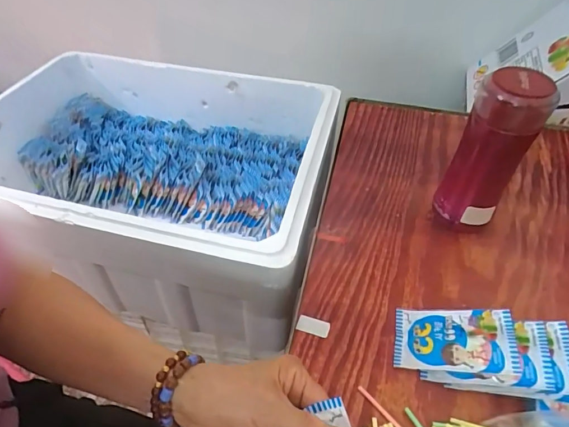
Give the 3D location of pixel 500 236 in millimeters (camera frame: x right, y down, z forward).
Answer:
(265, 28, 496)

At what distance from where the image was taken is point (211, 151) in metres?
0.763

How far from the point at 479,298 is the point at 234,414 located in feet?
0.946

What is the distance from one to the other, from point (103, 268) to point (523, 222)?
54.9 cm

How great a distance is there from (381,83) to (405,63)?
0.099 meters

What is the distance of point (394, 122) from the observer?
656 mm

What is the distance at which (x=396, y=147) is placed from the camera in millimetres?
615

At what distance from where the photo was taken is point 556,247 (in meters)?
0.479

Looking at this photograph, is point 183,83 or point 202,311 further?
point 183,83

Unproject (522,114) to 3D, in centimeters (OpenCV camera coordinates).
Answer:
(22.0, -9.2, 37.6)

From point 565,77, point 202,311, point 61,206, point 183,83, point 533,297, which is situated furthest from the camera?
point 183,83

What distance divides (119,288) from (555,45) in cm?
77.4

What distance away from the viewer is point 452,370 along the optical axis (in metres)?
0.361

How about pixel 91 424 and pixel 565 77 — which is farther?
pixel 565 77

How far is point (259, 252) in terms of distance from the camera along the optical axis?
1.467 ft

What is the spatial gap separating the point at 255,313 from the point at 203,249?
127 millimetres

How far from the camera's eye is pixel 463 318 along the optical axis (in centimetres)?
39.3

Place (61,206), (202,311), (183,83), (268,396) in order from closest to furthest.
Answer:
(268,396), (61,206), (202,311), (183,83)

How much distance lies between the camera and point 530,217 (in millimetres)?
514

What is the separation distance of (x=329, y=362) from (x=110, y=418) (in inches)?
10.62

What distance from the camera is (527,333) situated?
36.6 centimetres

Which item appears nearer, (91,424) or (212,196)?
(91,424)

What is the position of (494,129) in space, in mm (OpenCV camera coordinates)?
(206, -83, 398)
